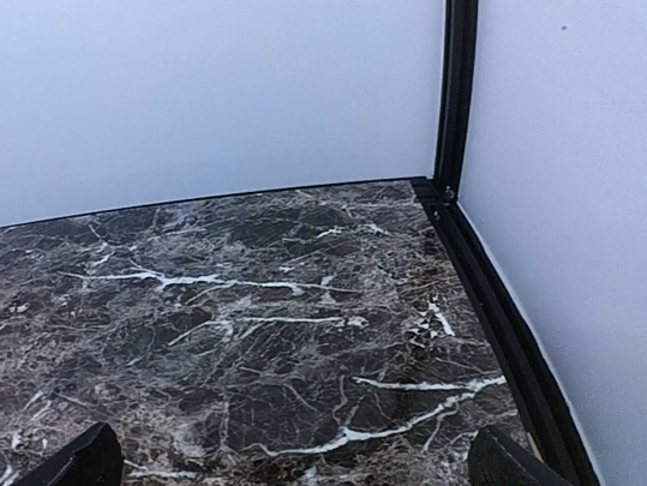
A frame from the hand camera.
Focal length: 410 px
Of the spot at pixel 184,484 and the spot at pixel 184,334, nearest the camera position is the spot at pixel 184,484.
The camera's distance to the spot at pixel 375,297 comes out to 35.9 cm.
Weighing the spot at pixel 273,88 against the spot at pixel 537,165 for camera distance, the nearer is the spot at pixel 537,165.
